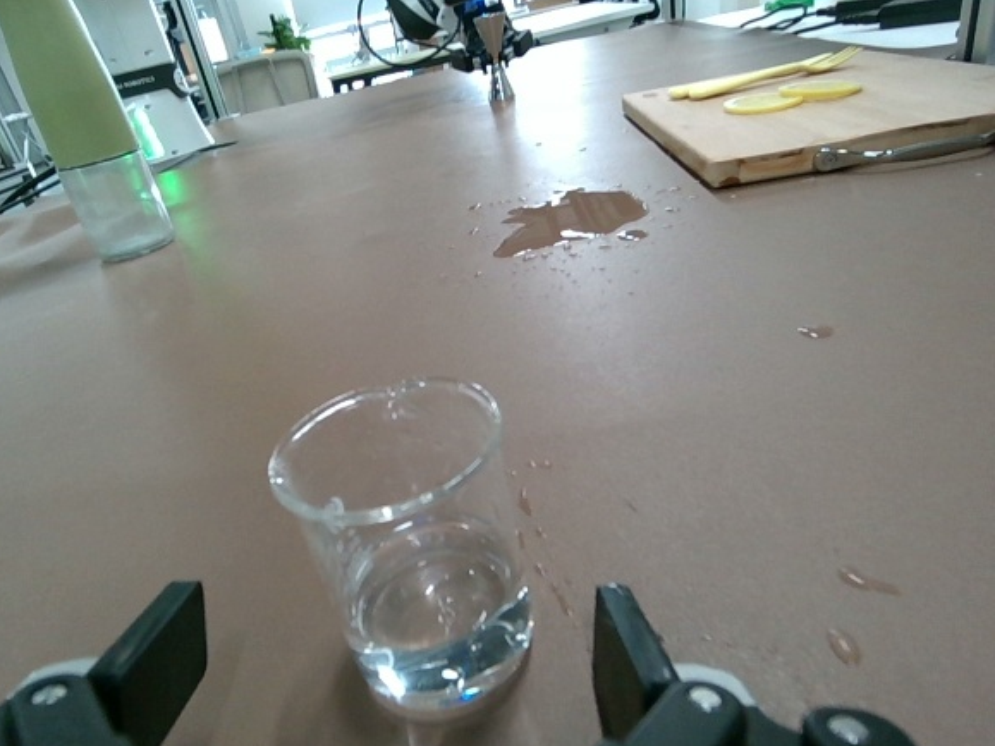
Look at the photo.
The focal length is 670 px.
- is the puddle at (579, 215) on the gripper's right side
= Yes.
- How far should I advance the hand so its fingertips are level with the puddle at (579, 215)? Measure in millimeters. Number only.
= 278
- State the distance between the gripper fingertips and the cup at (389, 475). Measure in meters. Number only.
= 0.033
